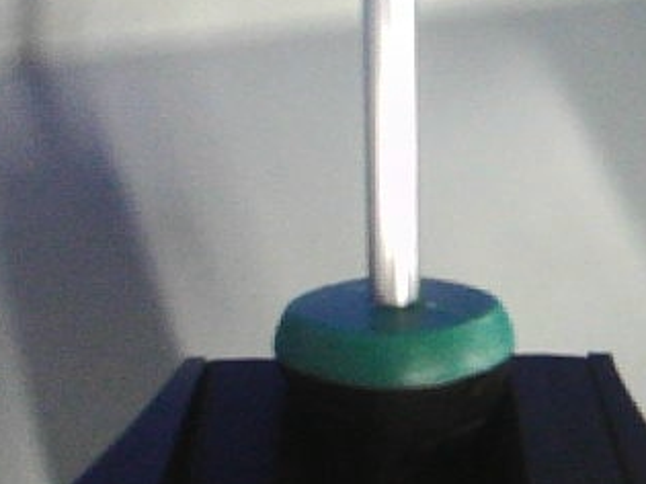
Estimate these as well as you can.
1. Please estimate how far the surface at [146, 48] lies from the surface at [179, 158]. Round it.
3cm
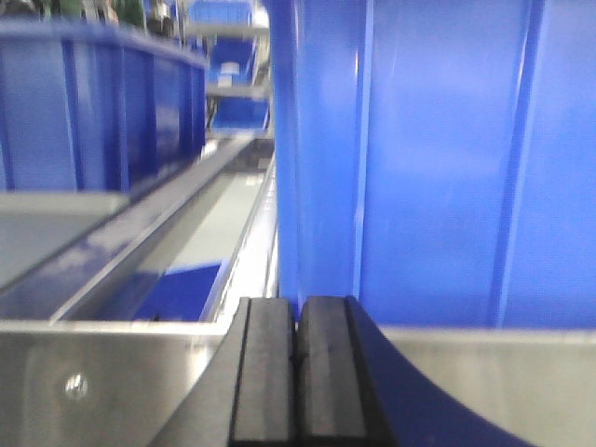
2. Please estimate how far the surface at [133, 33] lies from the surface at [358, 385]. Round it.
48cm
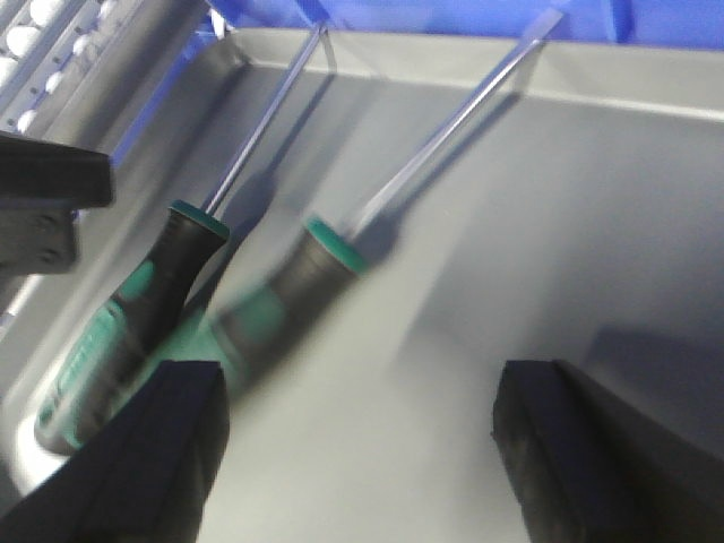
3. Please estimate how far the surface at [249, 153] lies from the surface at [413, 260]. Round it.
11cm
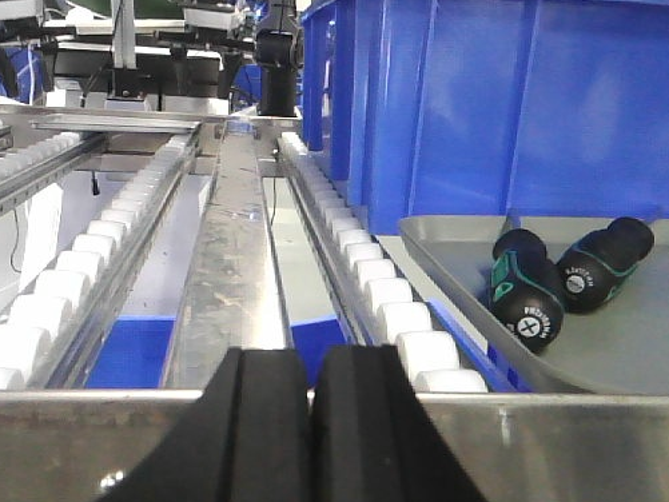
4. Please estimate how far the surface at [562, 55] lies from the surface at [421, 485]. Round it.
40cm
